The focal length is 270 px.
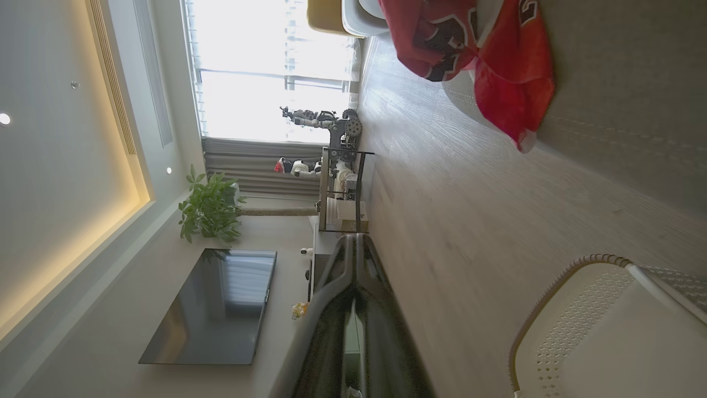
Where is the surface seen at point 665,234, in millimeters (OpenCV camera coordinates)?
(442, 49, 375)

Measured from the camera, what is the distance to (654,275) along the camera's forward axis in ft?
0.955

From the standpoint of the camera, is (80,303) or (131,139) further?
(131,139)

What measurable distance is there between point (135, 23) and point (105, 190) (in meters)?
1.966

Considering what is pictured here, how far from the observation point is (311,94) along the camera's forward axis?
3997 mm

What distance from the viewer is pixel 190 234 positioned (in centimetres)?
354.6

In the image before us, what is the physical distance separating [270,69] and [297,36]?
0.582 m

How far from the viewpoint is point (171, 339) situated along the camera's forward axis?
2129mm

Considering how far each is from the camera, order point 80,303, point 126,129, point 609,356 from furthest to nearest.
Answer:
point 126,129 > point 80,303 > point 609,356

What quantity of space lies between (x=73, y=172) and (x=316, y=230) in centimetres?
236.8

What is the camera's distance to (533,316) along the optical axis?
1.415 feet

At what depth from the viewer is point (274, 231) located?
136.05 inches

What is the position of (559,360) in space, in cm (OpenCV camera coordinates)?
(34.5, 26.7, 45.3)

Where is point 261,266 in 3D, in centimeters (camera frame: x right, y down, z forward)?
(-93.4, 68.8, 286.0)

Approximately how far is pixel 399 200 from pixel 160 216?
11.372ft

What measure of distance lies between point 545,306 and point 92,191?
3.796m

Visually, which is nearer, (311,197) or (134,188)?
(134,188)

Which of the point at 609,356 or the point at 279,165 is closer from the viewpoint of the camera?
the point at 609,356

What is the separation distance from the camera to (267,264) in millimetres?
2876

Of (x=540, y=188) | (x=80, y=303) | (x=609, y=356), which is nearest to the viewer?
(x=609, y=356)

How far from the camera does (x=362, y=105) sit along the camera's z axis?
11.369 ft

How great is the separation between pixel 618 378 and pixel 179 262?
3.531 metres

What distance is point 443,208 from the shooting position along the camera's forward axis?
1110 mm
